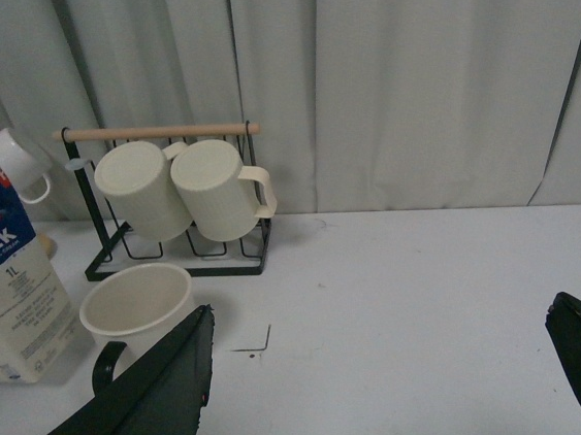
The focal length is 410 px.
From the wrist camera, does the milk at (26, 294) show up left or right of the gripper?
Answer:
left
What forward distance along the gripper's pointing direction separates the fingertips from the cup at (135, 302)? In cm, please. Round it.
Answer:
~23 cm
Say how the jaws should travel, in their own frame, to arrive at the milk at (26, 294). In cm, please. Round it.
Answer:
26 cm to the left, 15 cm down and 18 cm forward
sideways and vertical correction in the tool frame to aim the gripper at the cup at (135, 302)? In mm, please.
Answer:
202 mm to the left and 208 mm down
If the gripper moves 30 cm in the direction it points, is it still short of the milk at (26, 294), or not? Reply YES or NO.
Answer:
NO
